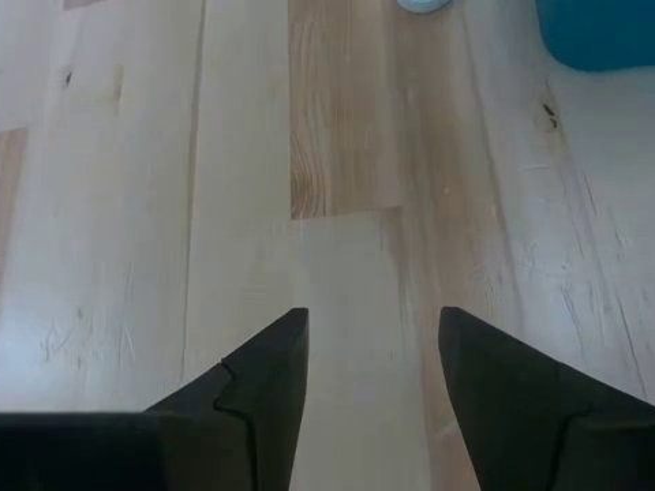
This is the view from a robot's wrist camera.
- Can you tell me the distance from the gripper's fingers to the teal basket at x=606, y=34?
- 12.9 centimeters
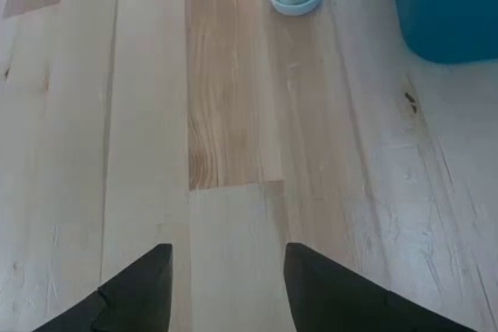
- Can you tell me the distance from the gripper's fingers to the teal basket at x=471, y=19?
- 12.8 centimeters
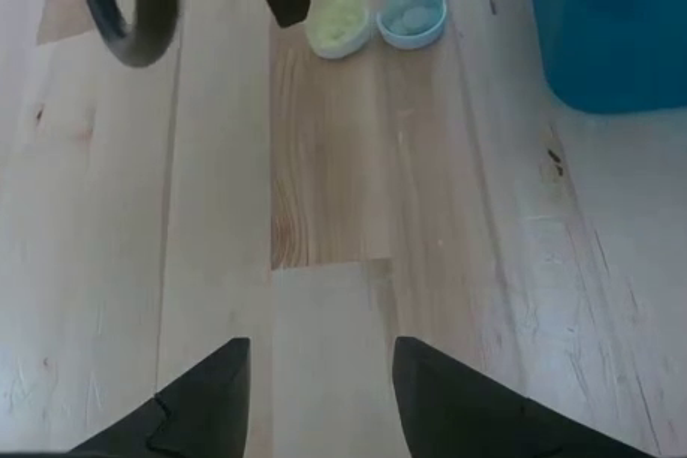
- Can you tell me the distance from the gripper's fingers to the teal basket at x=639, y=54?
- 12.8 centimeters
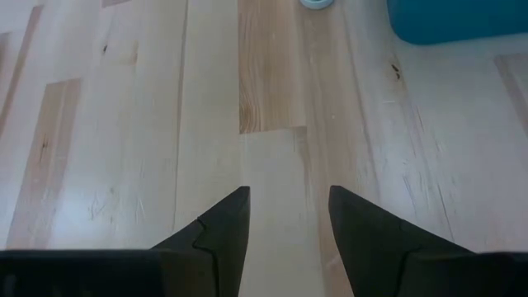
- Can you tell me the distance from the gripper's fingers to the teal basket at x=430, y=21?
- 12.7 centimeters
